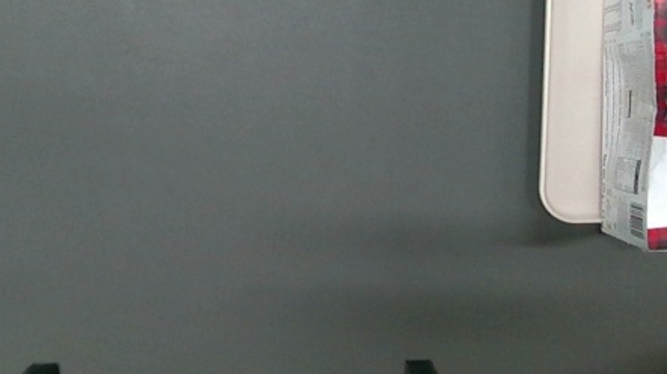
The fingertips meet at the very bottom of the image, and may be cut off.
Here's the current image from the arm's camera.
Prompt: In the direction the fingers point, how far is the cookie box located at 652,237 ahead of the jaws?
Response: Depth-wise, along the approach, the cookie box located at 652,237 lies in front of the fingers by 30.2 cm.

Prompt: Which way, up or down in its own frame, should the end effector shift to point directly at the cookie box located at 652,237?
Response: To aim directly at the cookie box located at 652,237, the end effector must shift, in its own frame, down.

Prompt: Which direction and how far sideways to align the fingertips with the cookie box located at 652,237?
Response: The lateral offset of the cookie box located at 652,237 from the gripper fingertips is 32.3 cm to the right.

